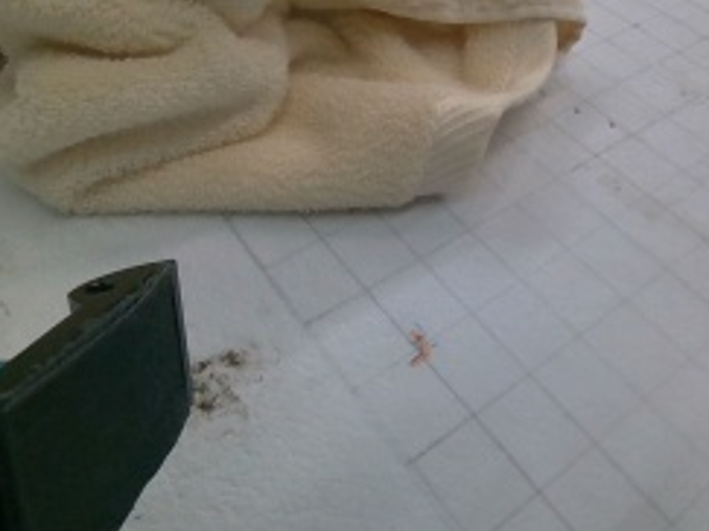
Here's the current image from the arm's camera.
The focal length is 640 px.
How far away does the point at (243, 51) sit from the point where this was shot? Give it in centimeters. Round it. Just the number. 19
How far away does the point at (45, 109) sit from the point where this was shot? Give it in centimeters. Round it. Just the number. 18
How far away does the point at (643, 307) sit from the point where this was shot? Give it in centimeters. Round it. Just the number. 18
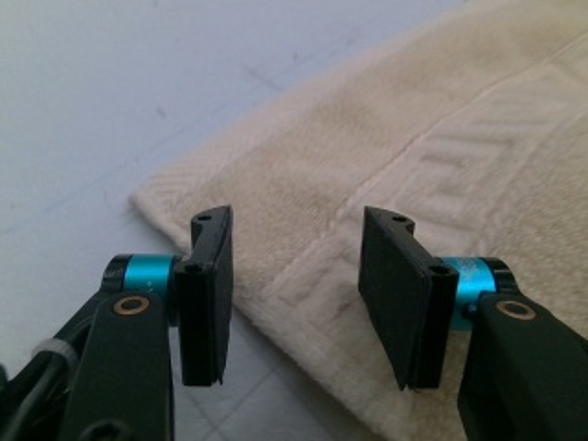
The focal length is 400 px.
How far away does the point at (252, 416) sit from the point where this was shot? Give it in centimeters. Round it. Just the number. 10
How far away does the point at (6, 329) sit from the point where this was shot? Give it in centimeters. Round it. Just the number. 10
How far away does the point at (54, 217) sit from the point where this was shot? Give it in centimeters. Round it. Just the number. 12
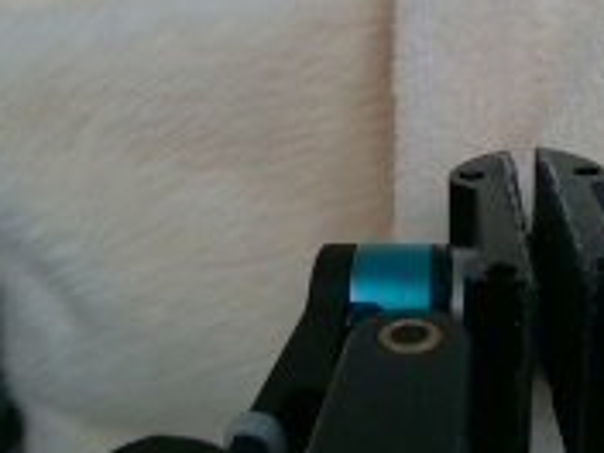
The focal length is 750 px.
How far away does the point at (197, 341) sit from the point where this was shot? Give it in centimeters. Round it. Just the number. 13
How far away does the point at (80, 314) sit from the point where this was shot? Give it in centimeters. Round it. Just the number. 14
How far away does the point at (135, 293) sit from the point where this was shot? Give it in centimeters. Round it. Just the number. 14
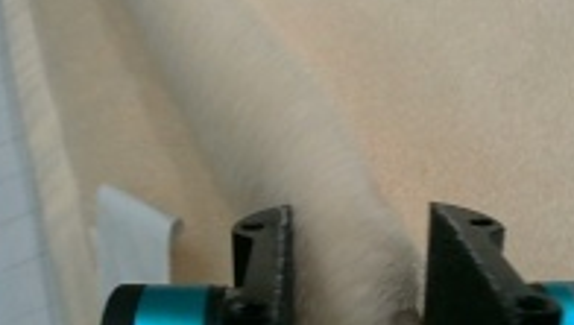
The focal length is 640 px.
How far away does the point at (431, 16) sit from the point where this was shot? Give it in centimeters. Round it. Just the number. 22
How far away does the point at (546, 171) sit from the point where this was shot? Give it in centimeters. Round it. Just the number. 17
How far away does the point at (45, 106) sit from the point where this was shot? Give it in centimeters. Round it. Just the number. 24
